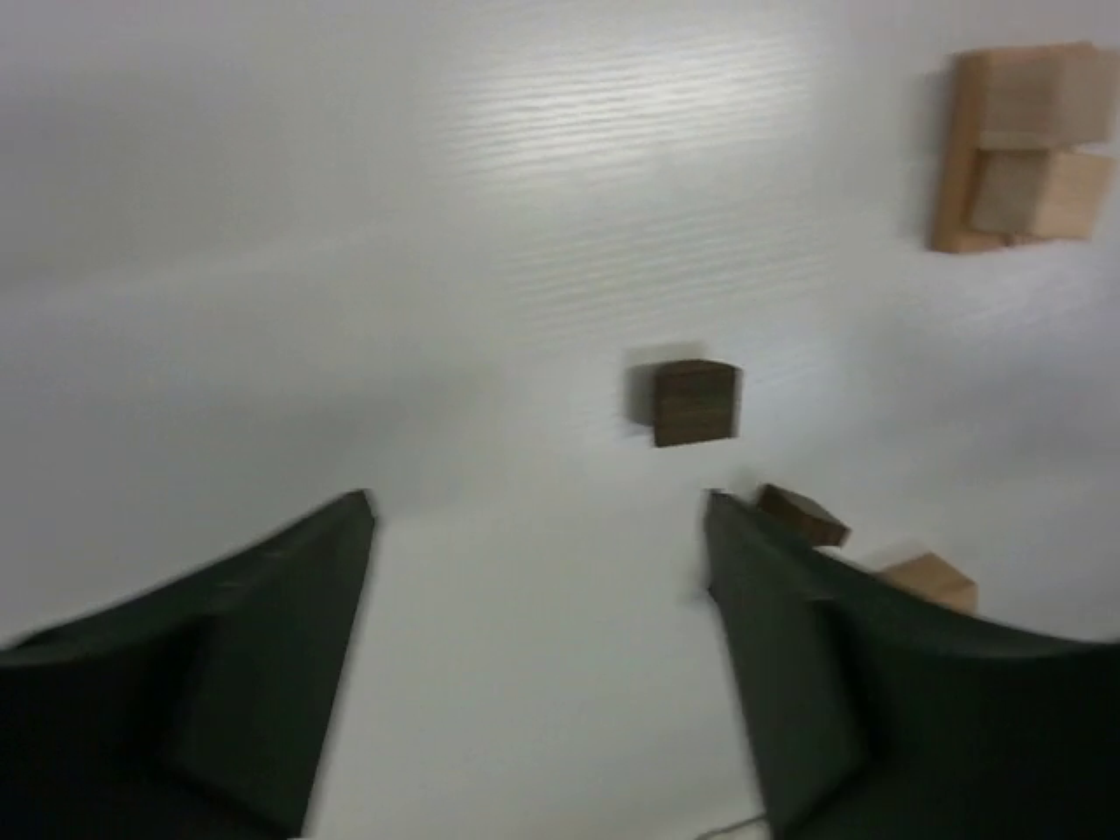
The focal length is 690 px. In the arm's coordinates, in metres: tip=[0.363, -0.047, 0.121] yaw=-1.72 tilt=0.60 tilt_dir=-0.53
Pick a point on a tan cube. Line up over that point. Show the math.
Tan cube: at (1036, 193)
Going straight down, the gripper lands at: (470, 376)
Error right in the picture ≈ 0.201 m
Error up in the picture ≈ 0.065 m
Picture right, in the arm's axes = (cos(yaw), sin(yaw)) = (cos(-1.72), sin(-1.72)) = (-0.149, -0.989)
Picture up, in the arm's axes = (-sin(yaw), cos(yaw)) = (0.989, -0.149)
Move = error right × picture right + error up × picture up = 0.201 × (-0.149, -0.989) + 0.065 × (0.989, -0.149) = (0.034, -0.208) m
Target = tip + move = (0.363, -0.047) + (0.034, -0.208) = (0.397, -0.255) m
Distance to move = √(0.034² + (-0.208)²) = 0.211 m
Lined up already (within 0.02 m)? 0.211 ≥ 0.02, so no
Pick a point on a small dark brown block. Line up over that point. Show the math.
Small dark brown block: at (697, 389)
Going straight down, the gripper lands at: (470, 376)
Error right in the picture ≈ 0.084 m
Error up in the picture ≈ -0.008 m
Picture right, in the arm's axes = (cos(yaw), sin(yaw)) = (cos(-1.72), sin(-1.72)) = (-0.149, -0.989)
Picture up, in the arm's axes = (-sin(yaw), cos(yaw)) = (0.989, -0.149)
Move = error right × picture right + error up × picture up = 0.084 × (-0.149, -0.989) + (-0.008) × (0.989, -0.149) = (-0.020, -0.082) m
Target = tip + move = (0.363, -0.047) + (-0.020, -0.082) = (0.343, -0.129) m
Distance to move = √((-0.020)² + (-0.082)²) = 0.084 m
Lined up already (within 0.02 m)? 0.084 ≥ 0.02, so no
